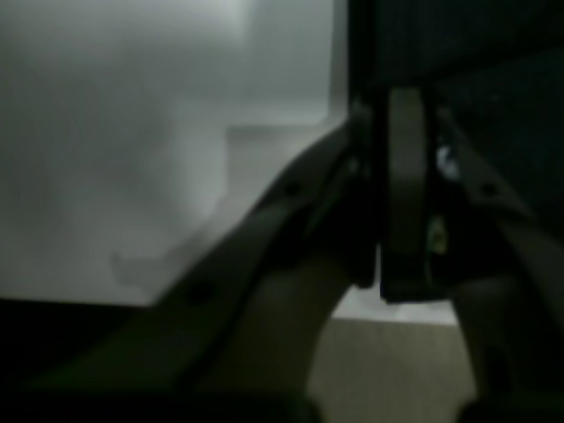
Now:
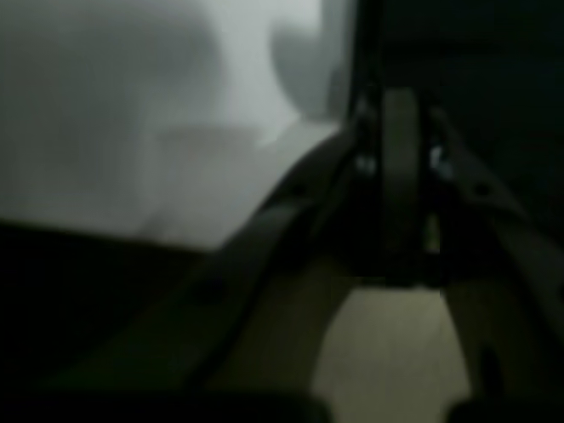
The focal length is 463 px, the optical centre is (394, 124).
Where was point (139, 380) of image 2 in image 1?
on the gripper
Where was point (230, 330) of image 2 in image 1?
on the gripper
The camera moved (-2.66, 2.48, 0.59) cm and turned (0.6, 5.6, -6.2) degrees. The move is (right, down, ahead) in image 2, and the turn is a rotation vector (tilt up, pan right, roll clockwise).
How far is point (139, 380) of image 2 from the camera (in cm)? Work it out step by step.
Same point in image 1: it moves with the camera, so can't triangulate
Depth ~ 5.0 cm
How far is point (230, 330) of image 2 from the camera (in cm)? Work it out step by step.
Same point in image 1: it moves with the camera, so can't triangulate
Depth ~ 5.7 cm
